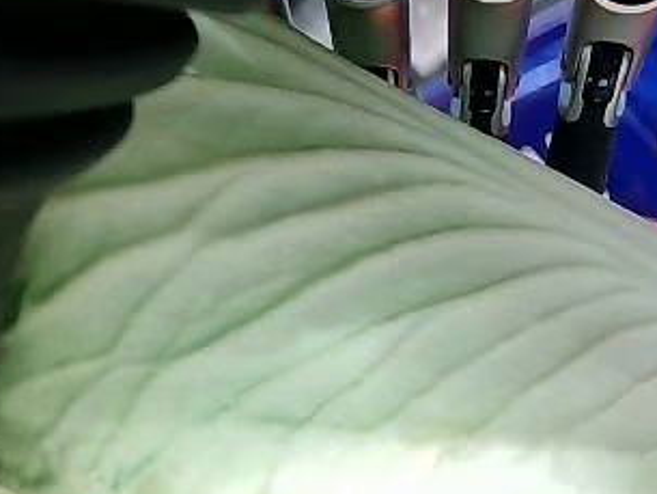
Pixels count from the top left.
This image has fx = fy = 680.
What depth does the camera see the point at (602, 380) at? Tell me briefly.
Depth: 8.1 cm.
How far back from the lens is the point at (91, 247)? Tell me briefly.
Somewhere near 8.6 cm.
In this picture, how far from the camera is the point at (608, 117)? Tell me briefly.
About 13.5 cm.
Can you see whether the point at (212, 139) or the point at (574, 119) is farther from the camera? Answer in a sentence.
I'd go with the point at (574, 119).
From the camera, how far is the point at (597, 469)? Answer in a sentence.
The depth is 7.9 cm.
What's the distance to the point at (561, 352) from the camera position? Tell me briefly.
Close to 8.2 cm.
